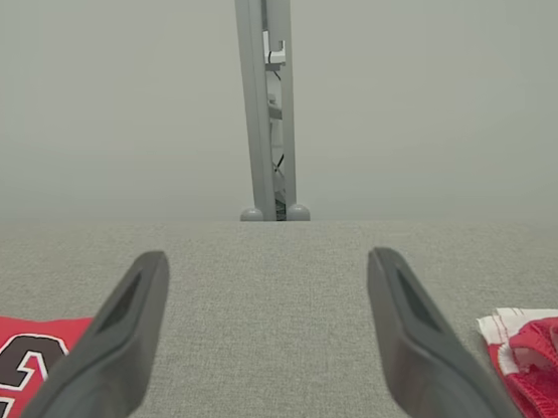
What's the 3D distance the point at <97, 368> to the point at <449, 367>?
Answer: My estimate is 5 centimetres.
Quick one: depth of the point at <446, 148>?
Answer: I'd estimate 77 centimetres.
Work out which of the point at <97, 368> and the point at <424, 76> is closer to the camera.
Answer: The point at <97, 368> is in front.
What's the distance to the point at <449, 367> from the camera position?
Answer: The point at <449, 367> sits about 8 centimetres away.
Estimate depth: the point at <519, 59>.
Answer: That's 71 centimetres.
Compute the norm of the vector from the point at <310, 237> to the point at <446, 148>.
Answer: approx 38 centimetres
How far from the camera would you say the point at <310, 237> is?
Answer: Its depth is about 49 centimetres.
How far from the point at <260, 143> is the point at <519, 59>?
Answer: Approximately 39 centimetres.
